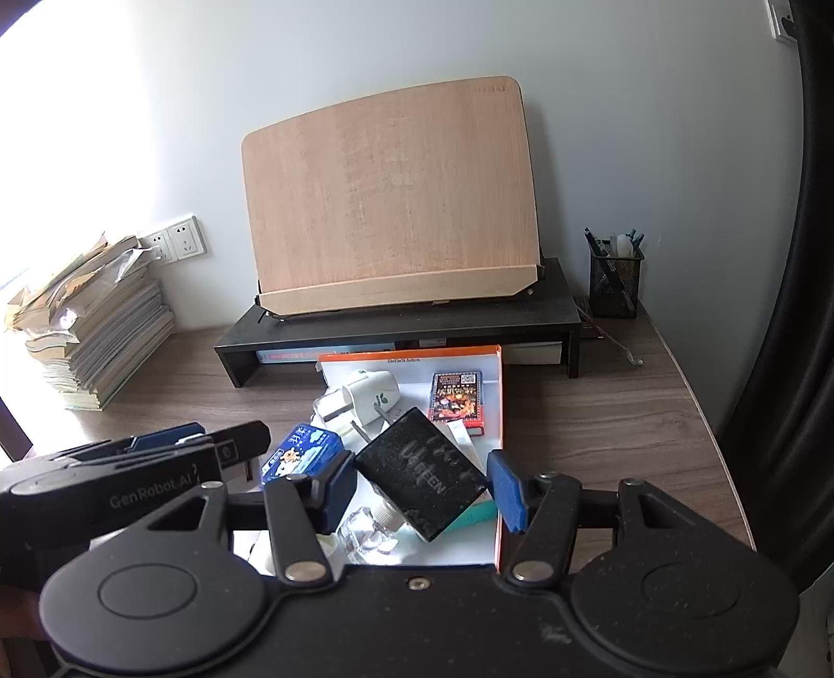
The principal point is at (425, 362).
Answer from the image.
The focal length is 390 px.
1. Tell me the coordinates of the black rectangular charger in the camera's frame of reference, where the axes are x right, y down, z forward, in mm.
1, 37, 131
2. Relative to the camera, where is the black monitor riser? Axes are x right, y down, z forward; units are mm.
-13, -45, 448
